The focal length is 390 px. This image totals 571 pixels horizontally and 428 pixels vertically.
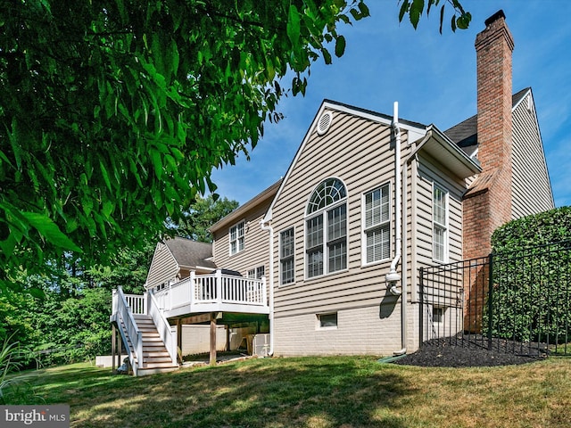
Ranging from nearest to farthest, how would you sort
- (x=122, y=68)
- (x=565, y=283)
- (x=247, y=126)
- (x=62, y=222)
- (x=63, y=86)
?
(x=122, y=68)
(x=63, y=86)
(x=62, y=222)
(x=247, y=126)
(x=565, y=283)

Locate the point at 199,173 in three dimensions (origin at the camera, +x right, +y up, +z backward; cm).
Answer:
(-83, 39, -371)

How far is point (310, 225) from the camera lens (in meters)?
11.4

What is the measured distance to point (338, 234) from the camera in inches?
401

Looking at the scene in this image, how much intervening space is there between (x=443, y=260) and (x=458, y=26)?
7.59m

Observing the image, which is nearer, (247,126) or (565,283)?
(247,126)

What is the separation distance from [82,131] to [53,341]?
76.3ft

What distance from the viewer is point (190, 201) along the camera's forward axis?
14.7ft

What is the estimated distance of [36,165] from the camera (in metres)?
1.96

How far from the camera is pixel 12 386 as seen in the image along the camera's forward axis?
12.6 feet

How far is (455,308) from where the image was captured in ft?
29.6

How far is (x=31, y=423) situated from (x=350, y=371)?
477cm

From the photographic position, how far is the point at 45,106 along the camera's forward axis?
2104 mm

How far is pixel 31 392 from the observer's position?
14.4 ft

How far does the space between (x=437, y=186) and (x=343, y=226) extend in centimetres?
250

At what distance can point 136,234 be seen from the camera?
4324 mm

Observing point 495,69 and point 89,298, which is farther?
point 89,298

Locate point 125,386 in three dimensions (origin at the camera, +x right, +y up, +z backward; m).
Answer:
(-3.51, -3.78, -8.45)

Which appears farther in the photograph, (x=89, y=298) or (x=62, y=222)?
(x=89, y=298)

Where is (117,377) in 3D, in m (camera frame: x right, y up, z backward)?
(-4.66, -4.53, -10.68)

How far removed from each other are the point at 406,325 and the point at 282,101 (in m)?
5.68

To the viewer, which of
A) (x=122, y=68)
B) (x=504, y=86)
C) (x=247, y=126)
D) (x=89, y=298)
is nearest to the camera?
(x=122, y=68)

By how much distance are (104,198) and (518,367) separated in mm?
5957
